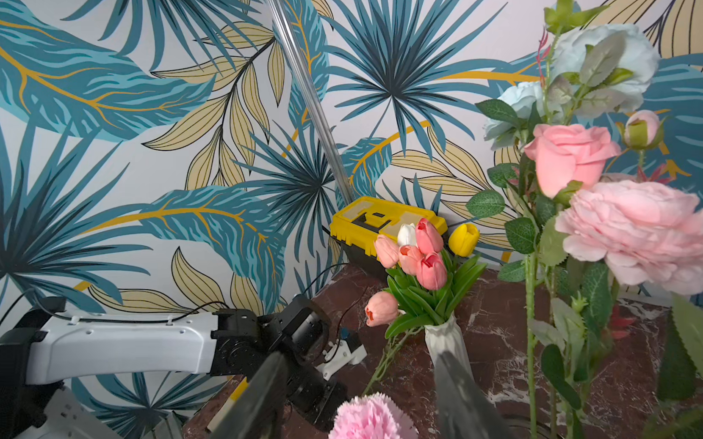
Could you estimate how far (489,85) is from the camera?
1.862ft

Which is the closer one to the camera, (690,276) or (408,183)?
(690,276)

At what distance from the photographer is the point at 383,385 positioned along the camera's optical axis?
600 mm

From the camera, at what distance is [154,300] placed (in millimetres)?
700

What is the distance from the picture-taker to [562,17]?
245 millimetres

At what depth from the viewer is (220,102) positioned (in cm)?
74.7

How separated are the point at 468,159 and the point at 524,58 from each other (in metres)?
0.228

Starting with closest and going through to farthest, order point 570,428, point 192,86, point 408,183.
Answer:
point 570,428, point 192,86, point 408,183

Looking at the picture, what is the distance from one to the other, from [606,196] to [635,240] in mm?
32

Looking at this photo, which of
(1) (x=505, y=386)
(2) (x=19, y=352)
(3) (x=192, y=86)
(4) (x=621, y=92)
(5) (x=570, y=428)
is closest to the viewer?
(5) (x=570, y=428)

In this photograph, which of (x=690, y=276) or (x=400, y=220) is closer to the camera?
(x=690, y=276)

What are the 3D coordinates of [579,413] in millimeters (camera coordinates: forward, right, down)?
(199, 156, 124)

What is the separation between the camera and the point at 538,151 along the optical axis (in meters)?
0.227

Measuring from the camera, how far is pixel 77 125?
0.575 metres

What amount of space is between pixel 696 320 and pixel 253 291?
869mm

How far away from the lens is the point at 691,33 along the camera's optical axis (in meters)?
0.368

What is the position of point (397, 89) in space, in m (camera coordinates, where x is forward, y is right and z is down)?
(0.714, 0.117, -0.313)

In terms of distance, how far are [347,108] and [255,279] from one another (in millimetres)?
554

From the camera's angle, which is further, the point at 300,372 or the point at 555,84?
the point at 300,372

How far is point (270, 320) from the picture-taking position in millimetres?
481

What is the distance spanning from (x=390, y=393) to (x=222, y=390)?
44.6 cm

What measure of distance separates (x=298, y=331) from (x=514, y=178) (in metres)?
0.358

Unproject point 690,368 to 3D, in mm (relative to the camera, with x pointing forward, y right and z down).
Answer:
(165, 197, 80)
